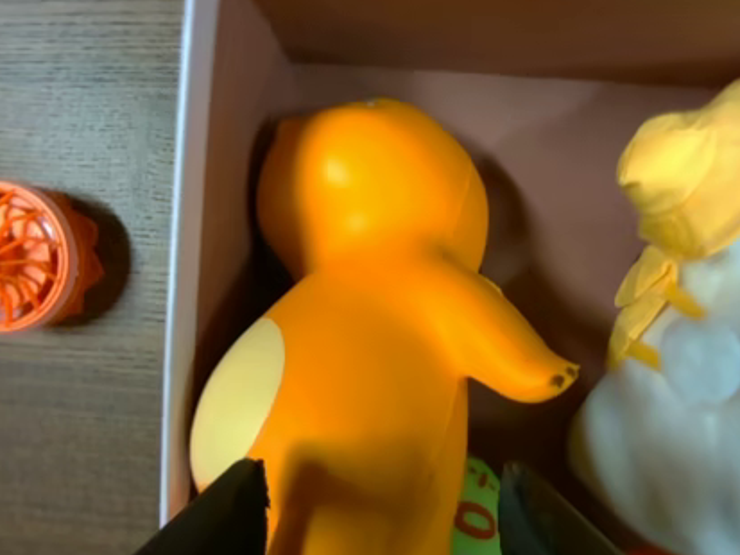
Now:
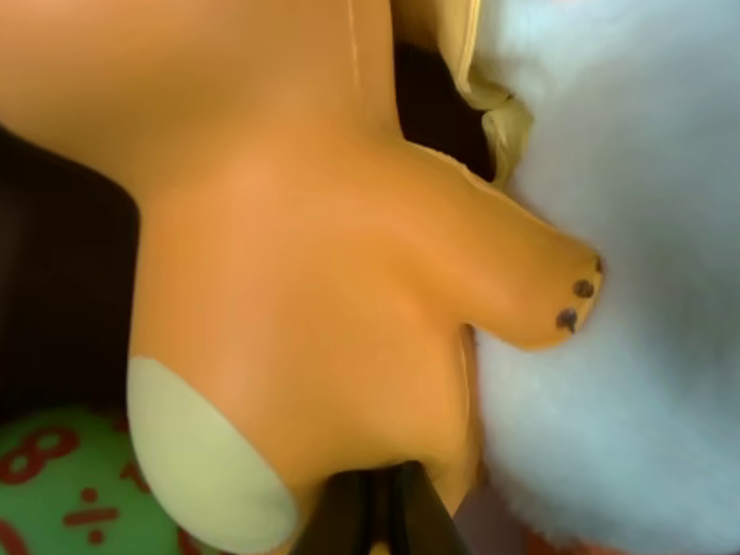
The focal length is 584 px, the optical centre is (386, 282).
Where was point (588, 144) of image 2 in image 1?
out of view
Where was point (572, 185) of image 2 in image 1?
out of view
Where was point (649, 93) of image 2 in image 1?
out of view
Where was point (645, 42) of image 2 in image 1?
out of view
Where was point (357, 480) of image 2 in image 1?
on the gripper
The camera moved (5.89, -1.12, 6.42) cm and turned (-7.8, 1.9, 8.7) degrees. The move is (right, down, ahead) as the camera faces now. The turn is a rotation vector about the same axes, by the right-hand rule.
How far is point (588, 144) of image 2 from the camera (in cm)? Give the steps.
Same point in image 1: out of view, so can't triangulate
Estimated depth ~ 9.1 cm
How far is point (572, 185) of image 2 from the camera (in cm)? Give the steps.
Same point in image 1: out of view, so can't triangulate
Estimated depth ~ 9.0 cm
